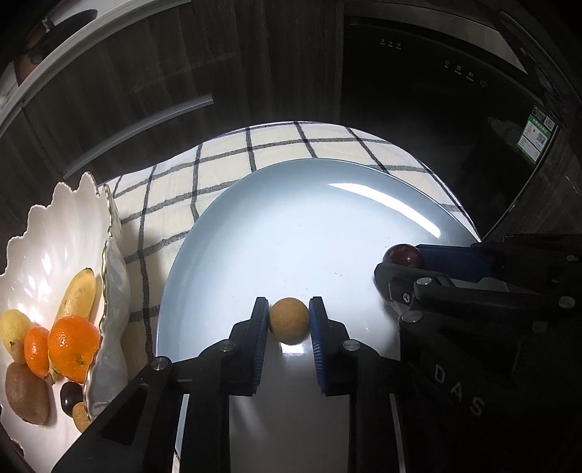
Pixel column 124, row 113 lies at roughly 431 mm from the camera.
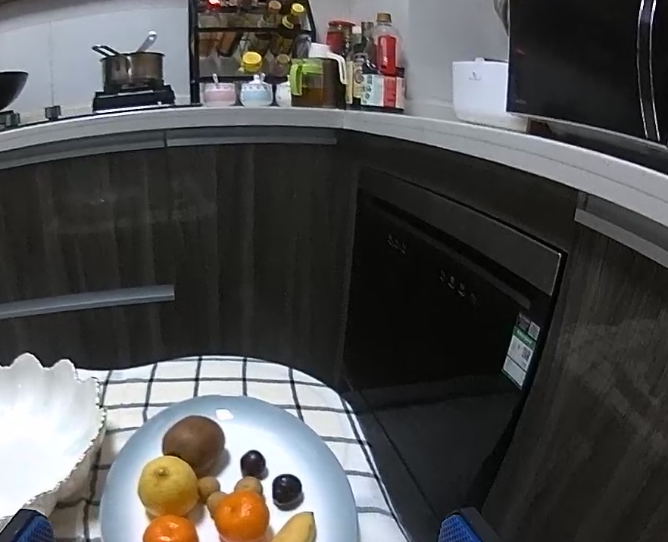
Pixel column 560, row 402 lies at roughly 480 mm from the camera.
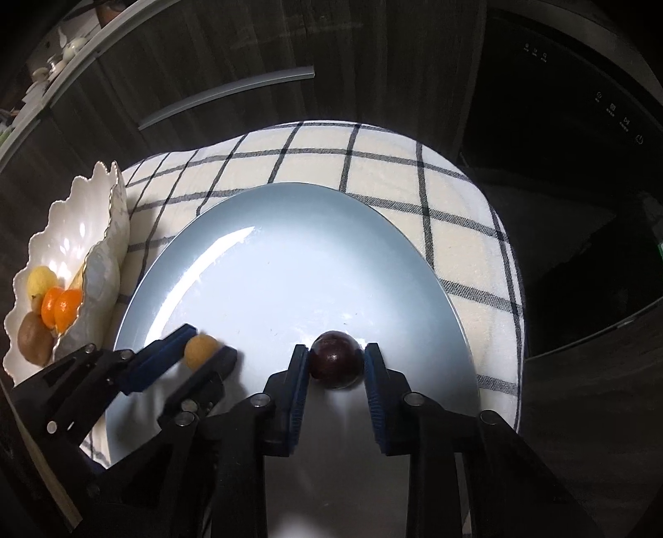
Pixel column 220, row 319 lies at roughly 150 mm from the camera.
